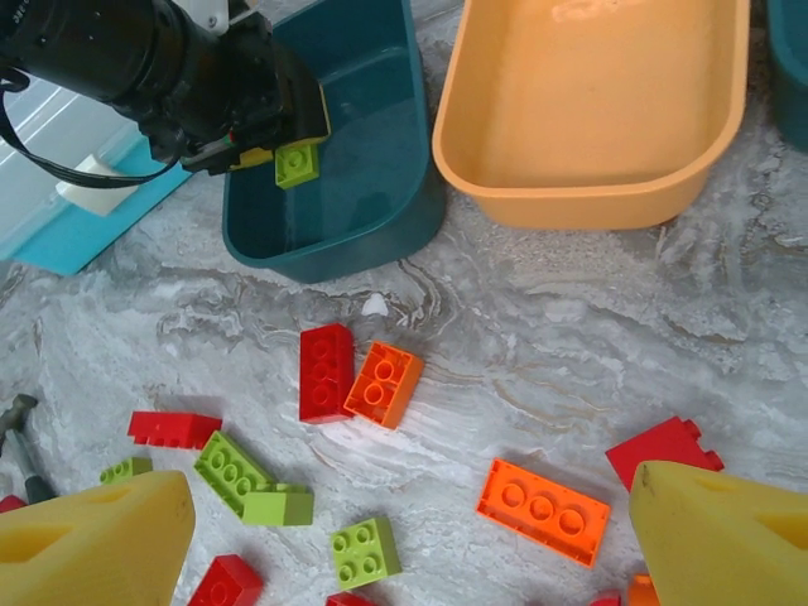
Someone who gets it wrong says the orange brick @ [551, 514] is on which side of the gripper in the camera view, right or left?
left
Of the gripper's left or right sides in the wrist camera view, which one has the orange brick @ [551, 514]?
right
